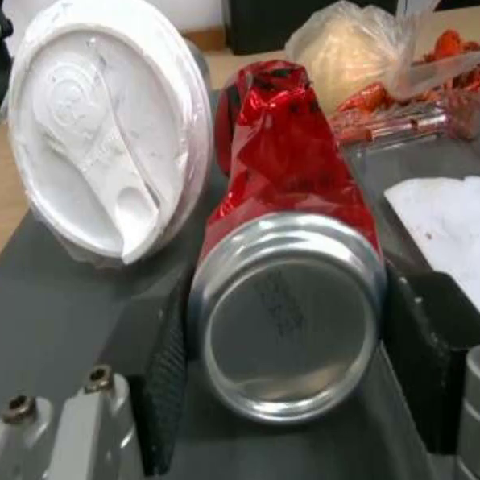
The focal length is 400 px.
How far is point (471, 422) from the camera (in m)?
0.080
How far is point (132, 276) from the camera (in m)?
0.185
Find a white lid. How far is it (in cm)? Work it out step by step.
Location: (109, 108)
Opposite edges: (15, 156), (205, 93)
Apparent size = sqrt((205 - 15)^2 + (156 - 93)^2) = 200 px
Physical size ≈ 8.2 cm
Depth = focal length * physical size / apparent size = 400 * 8.2 / 200 = 16.4 cm
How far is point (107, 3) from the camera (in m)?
0.154
